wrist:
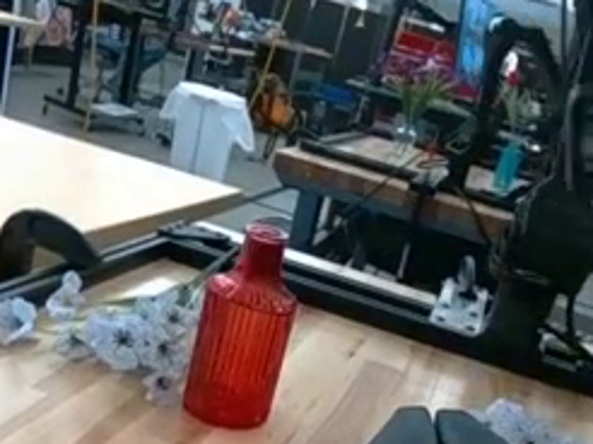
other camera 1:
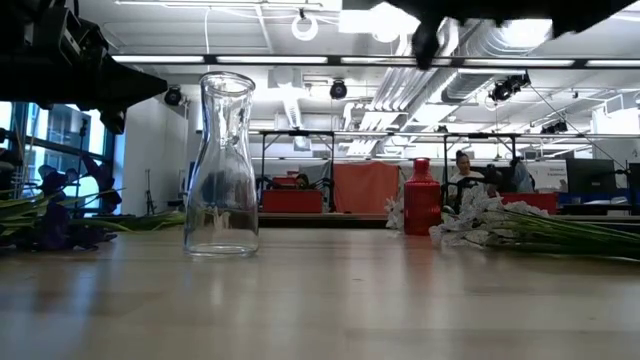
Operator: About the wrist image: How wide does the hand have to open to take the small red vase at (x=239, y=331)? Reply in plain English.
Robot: It's about 5 centimeters across.
